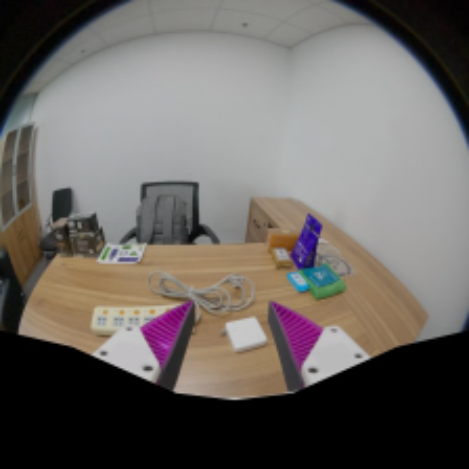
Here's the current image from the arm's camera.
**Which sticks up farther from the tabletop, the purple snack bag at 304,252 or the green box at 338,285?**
It's the purple snack bag.

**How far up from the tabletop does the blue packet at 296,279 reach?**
It's 2.2 centimetres tall.

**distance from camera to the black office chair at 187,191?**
It's roughly 119.4 centimetres from the lens.

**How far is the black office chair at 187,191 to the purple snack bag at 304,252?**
~87.7 centimetres

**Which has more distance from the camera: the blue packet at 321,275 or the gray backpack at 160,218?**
The gray backpack is further.

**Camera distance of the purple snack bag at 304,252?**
The purple snack bag at 304,252 sits about 63.6 centimetres away.

